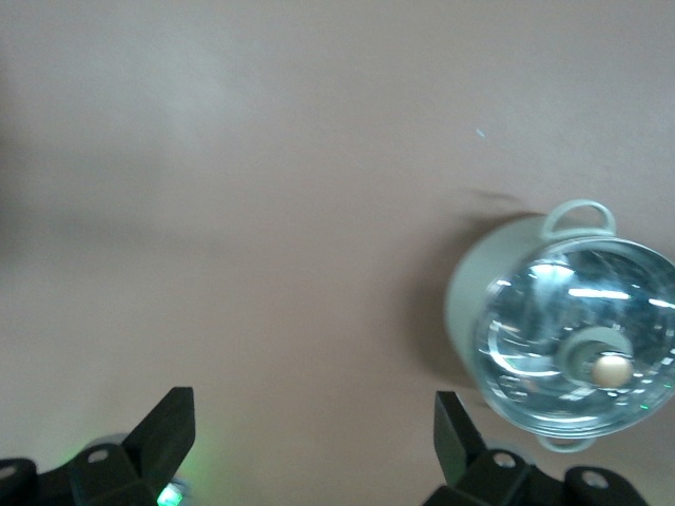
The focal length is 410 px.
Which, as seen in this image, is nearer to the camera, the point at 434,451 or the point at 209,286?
the point at 209,286

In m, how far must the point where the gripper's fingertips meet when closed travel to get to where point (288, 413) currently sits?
0.511

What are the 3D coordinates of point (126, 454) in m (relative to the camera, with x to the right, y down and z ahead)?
(-0.056, 0.052, 0.106)

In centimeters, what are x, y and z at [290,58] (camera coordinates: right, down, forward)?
(-6.2, -24.8, 50.6)

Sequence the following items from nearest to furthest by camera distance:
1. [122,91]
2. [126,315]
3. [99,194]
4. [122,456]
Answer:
1. [122,456]
2. [122,91]
3. [99,194]
4. [126,315]

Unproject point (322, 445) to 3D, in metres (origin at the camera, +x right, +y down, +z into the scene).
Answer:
(-0.030, 0.300, 0.649)

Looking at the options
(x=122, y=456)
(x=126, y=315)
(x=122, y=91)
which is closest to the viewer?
(x=122, y=456)

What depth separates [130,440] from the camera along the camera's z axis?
0.116m

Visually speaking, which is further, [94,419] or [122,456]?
[94,419]

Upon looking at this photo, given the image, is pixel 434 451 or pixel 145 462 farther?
pixel 434 451

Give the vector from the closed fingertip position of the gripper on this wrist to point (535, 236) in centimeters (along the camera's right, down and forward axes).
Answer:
(22.6, -8.5, 28.7)

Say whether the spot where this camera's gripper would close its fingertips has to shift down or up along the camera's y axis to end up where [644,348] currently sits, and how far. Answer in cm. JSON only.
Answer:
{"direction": "down", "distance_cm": 3.9}

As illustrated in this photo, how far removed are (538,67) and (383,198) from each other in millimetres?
245

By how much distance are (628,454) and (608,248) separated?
1.367ft

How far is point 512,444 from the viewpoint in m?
0.629

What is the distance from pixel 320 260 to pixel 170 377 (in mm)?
303

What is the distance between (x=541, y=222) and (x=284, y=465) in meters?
0.535

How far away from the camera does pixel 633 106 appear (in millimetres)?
502

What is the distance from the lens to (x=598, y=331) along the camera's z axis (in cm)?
42.0

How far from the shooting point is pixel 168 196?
557mm

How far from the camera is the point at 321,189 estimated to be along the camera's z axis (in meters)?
0.546

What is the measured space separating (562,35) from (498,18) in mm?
80

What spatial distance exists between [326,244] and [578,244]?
0.302m

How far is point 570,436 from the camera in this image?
48.0cm

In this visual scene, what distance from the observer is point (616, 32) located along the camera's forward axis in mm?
482

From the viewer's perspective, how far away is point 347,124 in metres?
0.523

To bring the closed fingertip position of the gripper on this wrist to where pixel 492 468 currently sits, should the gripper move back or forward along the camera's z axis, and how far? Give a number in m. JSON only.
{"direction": "back", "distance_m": 0.063}
